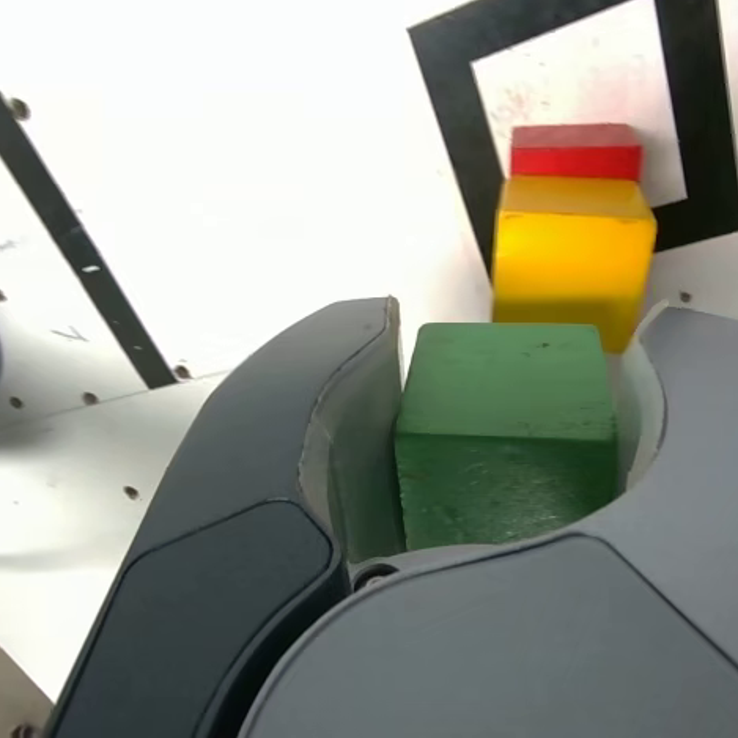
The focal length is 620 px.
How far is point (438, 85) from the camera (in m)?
0.222
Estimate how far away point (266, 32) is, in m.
0.224
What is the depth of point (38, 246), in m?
0.290
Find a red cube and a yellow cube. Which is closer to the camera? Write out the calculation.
Red cube: pixel (598, 151), depth ≈ 18.4 cm
Yellow cube: pixel (573, 238), depth ≈ 16.0 cm
Compare the depths: 16.0 < 18.4
Closer: yellow cube
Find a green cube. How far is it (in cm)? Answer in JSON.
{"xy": [504, 438], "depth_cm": 10.4}
